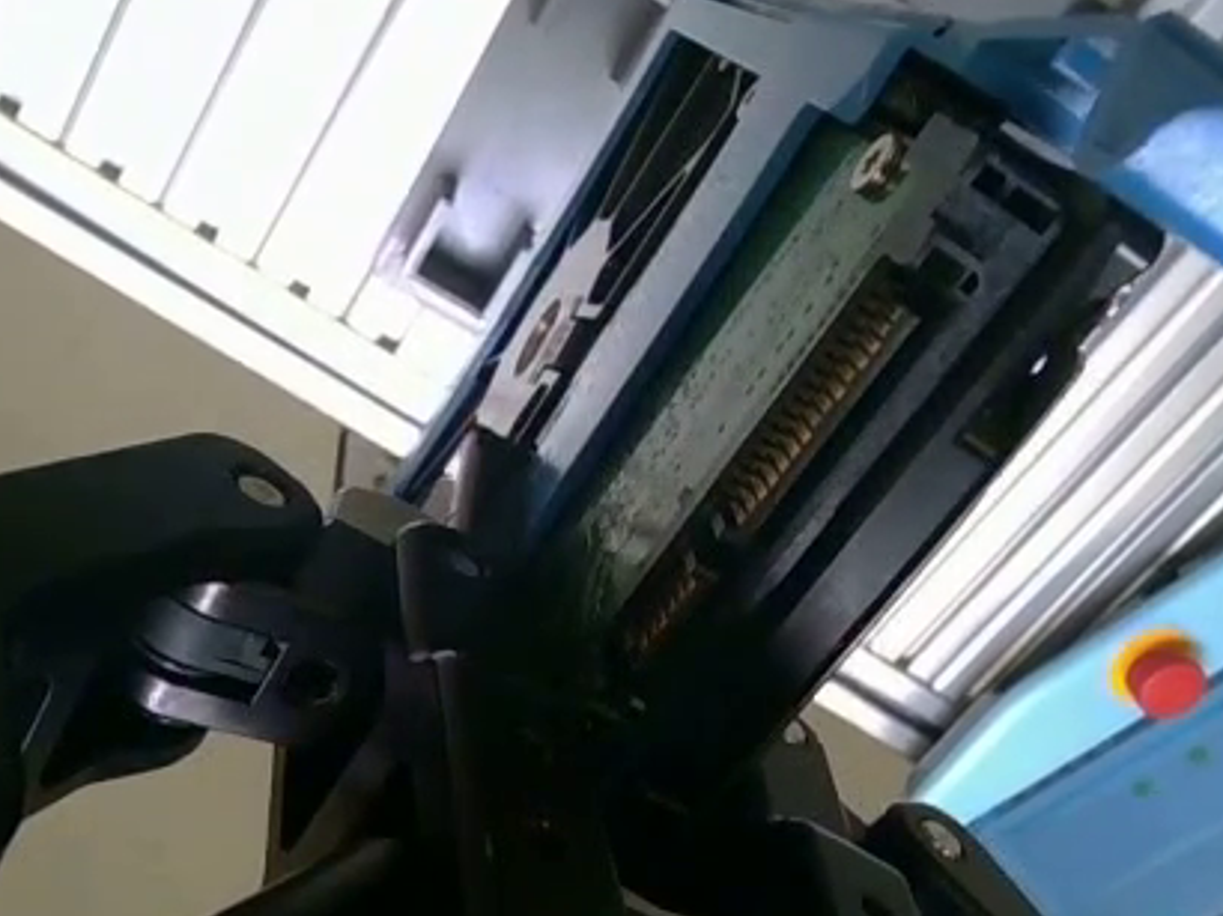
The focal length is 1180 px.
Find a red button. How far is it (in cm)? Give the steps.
Location: (1167, 681)
Endpoints: (1134, 699), (1201, 665)
Span in the image = √((1201 - 1134)² + (699 - 665)²) = 75 px
Real span ≈ 2.9 cm
Distance from the camera = focal length · real span / span in the image = 1180 · 2.9 / 75 = 45.6 cm
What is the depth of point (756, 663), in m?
0.105
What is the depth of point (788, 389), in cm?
10.0
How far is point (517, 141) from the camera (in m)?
0.428
